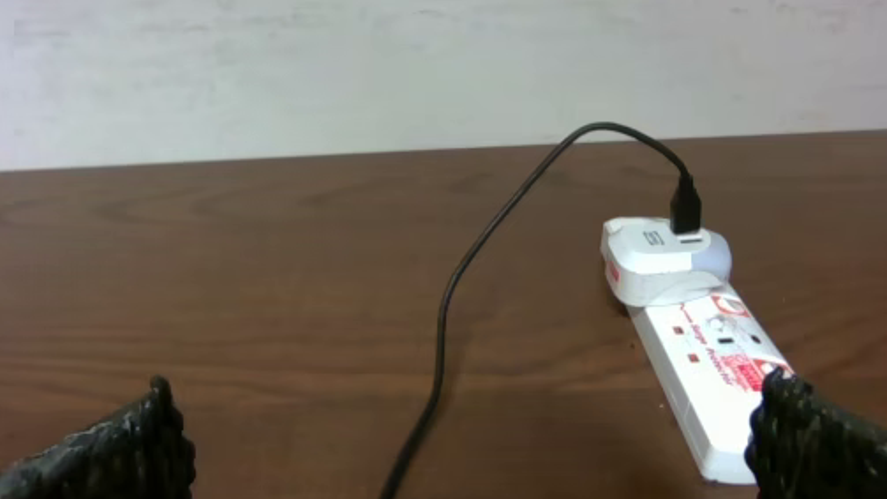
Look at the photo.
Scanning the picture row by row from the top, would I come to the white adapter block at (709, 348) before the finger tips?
Yep.

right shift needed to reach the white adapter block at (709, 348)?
yep

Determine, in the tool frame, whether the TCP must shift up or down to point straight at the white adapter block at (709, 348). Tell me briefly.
It's down.

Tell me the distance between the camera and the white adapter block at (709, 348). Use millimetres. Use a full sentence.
In this image, the depth of the white adapter block at (709, 348) is roughly 302 mm.

